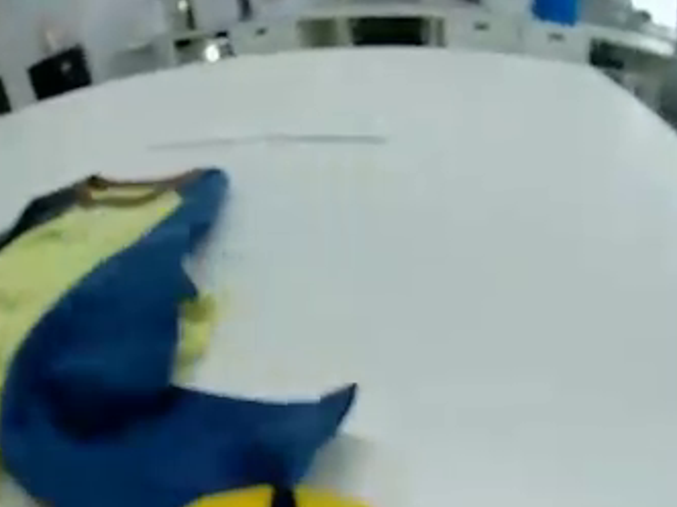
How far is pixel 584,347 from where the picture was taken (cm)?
Approximately 20.0 cm.
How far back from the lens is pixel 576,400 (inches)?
Roughly 6.9 in.
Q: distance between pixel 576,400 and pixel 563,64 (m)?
I'd say 0.898 m.
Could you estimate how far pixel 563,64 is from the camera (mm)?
It's about 804 mm away.
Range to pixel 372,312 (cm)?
The depth is 23.2 cm.
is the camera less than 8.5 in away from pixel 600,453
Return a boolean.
True
